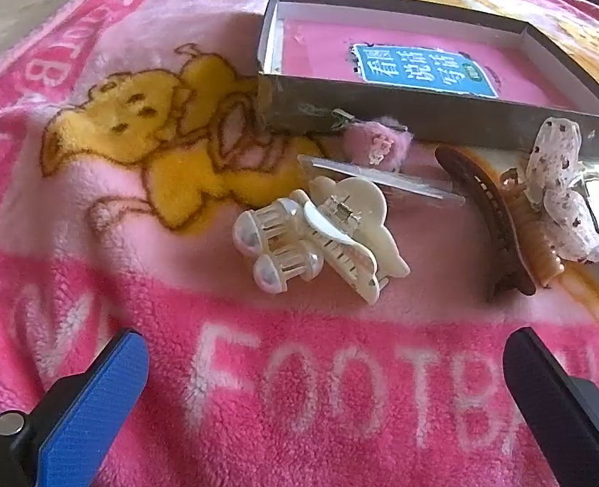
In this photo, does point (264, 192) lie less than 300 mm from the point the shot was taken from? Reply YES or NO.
YES.
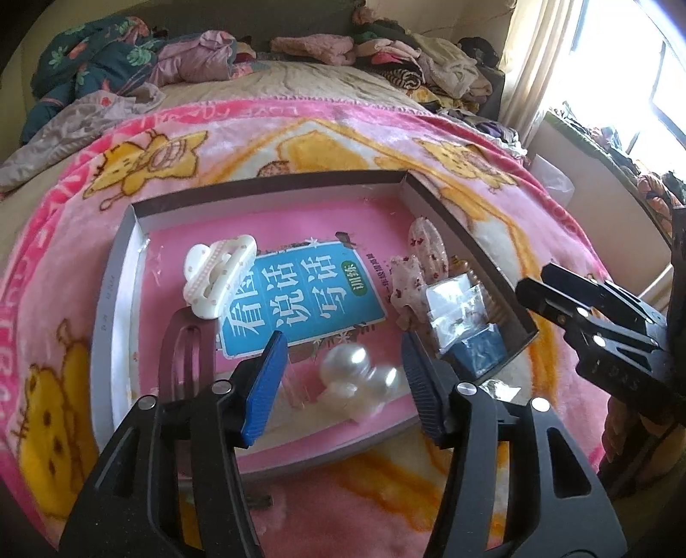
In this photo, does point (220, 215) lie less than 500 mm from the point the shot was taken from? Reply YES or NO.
YES.
